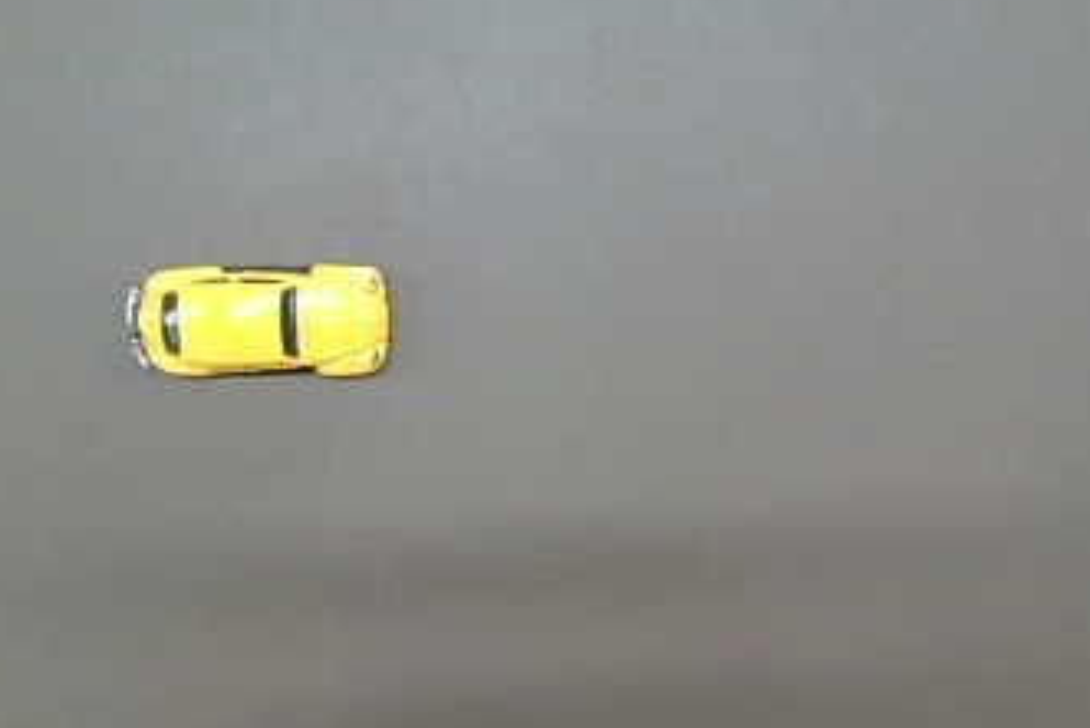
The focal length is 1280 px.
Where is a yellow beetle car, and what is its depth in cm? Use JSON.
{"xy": [199, 317], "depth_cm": 52.9}
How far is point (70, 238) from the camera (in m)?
0.552
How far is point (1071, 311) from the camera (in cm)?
56.8
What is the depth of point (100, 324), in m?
0.559
